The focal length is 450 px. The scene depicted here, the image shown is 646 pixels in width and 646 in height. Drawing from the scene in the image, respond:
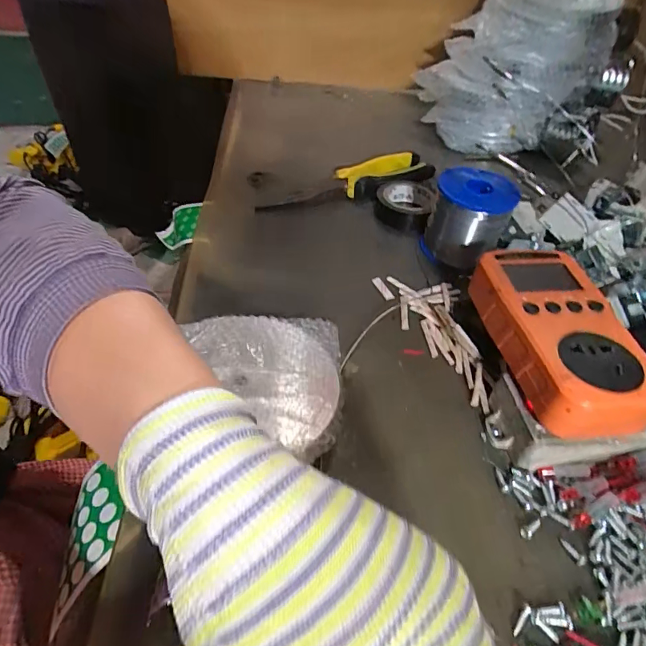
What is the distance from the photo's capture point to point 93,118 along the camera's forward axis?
3.294 feet

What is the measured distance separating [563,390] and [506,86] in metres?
0.42

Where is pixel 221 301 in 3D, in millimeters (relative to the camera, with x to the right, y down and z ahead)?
(-78, -16, 347)

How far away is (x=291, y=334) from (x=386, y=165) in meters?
0.27

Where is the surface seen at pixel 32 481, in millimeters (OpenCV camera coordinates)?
(-219, 119, 338)

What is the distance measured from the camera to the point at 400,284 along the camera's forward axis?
1.210 feet

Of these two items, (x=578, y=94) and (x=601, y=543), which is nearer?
(x=601, y=543)

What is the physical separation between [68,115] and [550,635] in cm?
122.3

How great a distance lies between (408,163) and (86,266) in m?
0.38

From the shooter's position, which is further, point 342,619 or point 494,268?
point 494,268

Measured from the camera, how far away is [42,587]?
0.29 m

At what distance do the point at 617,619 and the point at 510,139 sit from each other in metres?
0.49

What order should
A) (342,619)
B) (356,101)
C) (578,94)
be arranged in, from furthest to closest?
(356,101) > (578,94) > (342,619)

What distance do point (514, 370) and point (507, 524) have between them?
8.5 centimetres

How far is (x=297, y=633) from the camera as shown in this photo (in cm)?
11.0

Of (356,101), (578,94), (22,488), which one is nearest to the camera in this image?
(22,488)

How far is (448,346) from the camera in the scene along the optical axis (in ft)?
1.07

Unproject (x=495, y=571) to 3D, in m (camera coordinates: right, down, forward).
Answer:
(0.088, 0.126, 0.227)

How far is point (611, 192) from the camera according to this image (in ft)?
1.49

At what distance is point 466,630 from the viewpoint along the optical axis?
11.9 centimetres

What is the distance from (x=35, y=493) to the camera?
332 mm

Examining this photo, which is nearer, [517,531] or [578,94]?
[517,531]

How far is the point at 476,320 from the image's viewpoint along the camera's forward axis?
13.83 inches
